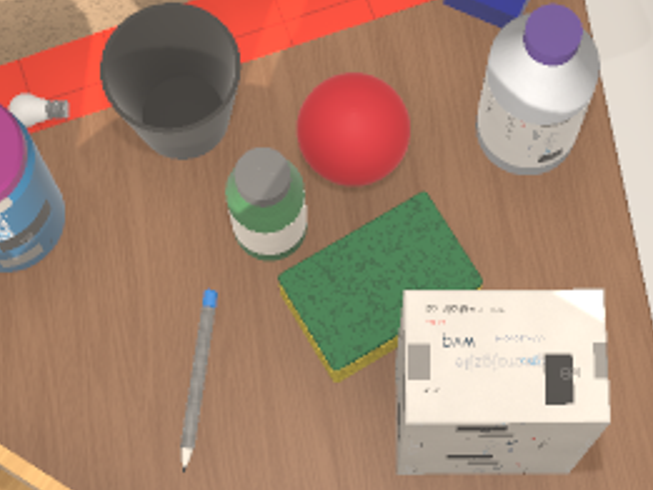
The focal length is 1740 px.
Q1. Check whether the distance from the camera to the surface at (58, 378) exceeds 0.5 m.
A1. Yes

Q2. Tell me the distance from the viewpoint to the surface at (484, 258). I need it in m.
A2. 1.029

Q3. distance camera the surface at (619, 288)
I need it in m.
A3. 1.023

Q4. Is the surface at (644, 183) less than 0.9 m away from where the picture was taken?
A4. No

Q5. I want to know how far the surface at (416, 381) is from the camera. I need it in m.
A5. 0.838

